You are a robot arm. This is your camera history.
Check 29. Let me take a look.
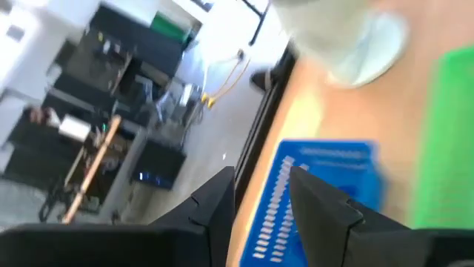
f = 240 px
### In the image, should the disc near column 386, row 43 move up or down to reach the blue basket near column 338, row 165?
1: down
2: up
1

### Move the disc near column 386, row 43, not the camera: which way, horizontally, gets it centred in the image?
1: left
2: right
1

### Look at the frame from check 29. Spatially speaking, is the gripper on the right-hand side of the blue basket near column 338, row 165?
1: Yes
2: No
2

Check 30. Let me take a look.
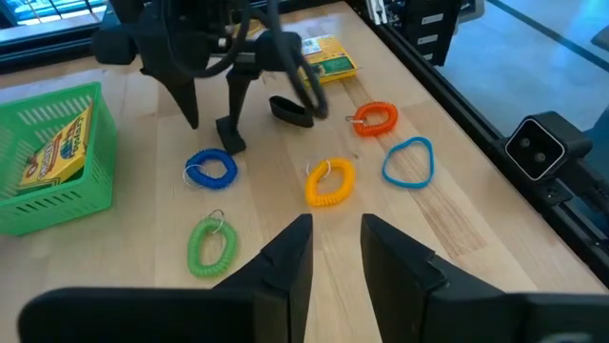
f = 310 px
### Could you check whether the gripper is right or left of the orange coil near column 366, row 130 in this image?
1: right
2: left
2

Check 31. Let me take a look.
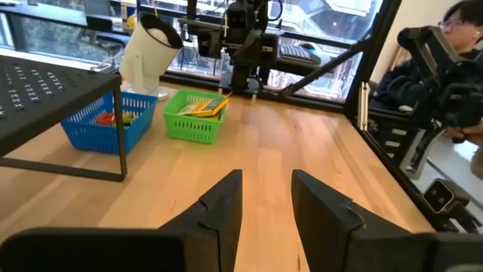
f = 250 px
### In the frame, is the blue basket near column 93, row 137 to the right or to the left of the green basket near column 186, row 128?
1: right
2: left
2

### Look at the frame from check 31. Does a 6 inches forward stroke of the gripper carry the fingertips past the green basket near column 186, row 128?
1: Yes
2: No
2

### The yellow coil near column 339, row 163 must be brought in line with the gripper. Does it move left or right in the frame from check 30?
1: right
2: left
2

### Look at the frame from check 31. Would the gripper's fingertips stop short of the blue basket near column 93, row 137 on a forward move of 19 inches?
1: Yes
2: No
2

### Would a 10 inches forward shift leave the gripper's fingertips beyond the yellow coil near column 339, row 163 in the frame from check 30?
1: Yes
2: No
1

